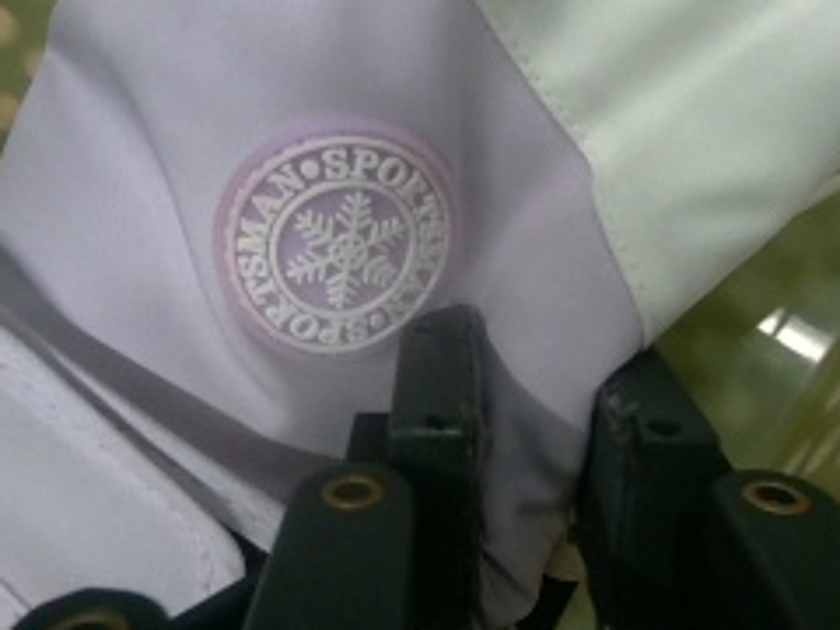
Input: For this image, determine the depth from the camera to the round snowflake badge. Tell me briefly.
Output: Somewhere near 8.8 cm.
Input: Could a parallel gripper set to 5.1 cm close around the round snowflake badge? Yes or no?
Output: yes
